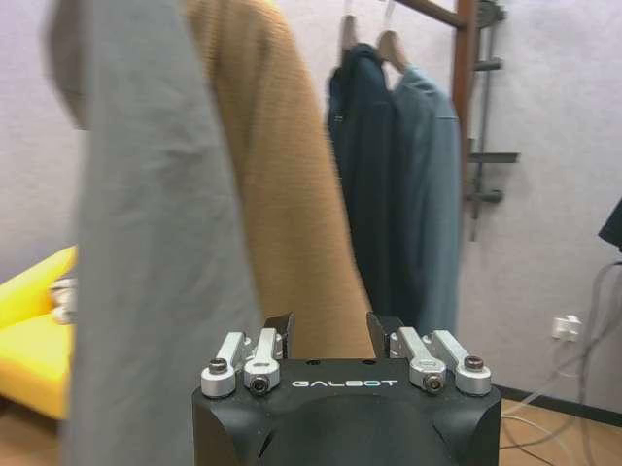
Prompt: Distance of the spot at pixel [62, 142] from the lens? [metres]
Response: 2.019 m

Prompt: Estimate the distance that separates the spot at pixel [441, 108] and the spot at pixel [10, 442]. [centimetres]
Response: 173.6 cm

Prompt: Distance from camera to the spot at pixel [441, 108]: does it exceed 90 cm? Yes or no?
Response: No

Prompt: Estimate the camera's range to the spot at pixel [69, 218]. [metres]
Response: 2.051 m

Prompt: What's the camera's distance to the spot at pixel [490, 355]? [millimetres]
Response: 1752 mm

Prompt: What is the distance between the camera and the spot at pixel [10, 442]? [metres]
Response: 1.335 m

